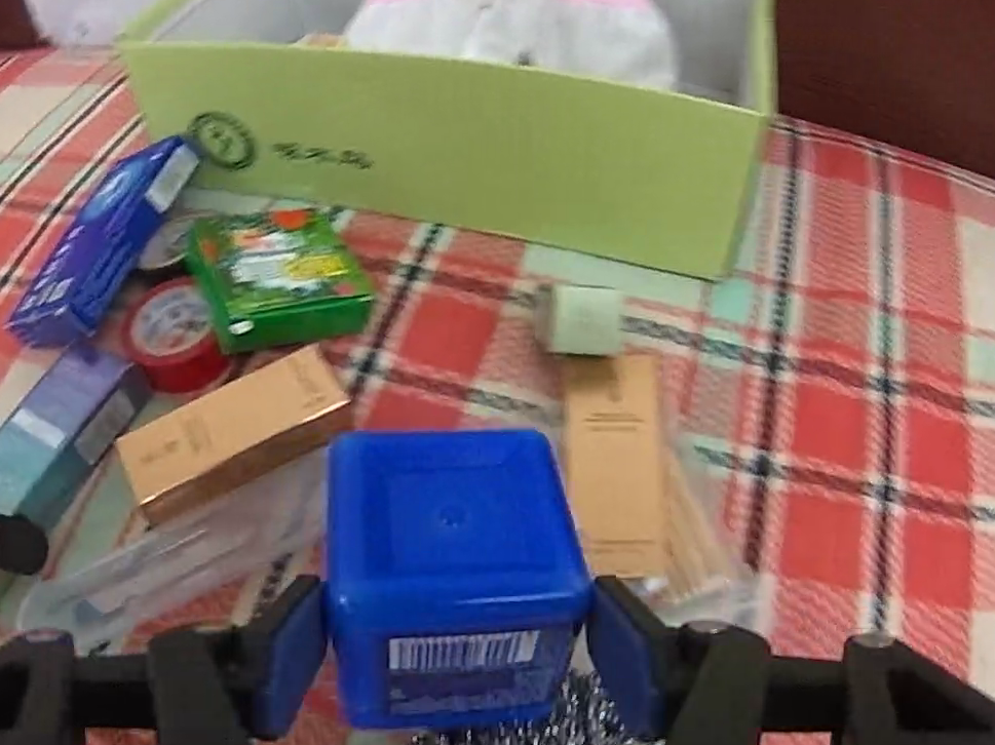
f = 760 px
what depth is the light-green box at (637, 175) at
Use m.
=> It's 0.273 m away.
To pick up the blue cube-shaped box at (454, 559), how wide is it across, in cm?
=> I'd estimate 4.3 cm.
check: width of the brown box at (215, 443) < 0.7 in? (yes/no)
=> no
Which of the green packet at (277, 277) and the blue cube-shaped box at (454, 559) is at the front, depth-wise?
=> That's the blue cube-shaped box.
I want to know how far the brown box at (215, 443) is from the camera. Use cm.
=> About 24.9 cm from the camera.
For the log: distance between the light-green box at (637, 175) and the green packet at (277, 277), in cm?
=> Roughly 14.2 cm in a straight line.
